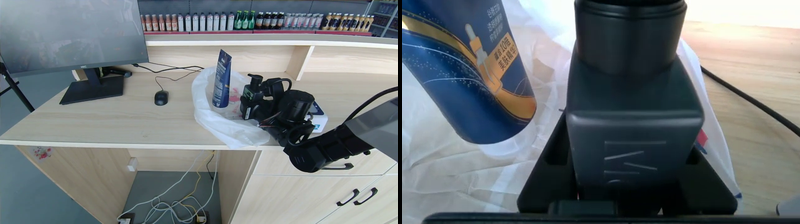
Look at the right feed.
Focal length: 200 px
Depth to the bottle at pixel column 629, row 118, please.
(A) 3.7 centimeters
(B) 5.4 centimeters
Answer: B
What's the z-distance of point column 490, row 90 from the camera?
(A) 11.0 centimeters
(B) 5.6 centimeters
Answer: A
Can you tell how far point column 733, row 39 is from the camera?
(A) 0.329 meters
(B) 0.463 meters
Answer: A
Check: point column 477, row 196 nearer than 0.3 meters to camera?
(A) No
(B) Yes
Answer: B
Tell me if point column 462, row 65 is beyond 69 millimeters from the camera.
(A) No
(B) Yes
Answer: B
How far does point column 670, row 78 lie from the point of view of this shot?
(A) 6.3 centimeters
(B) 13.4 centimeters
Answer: A
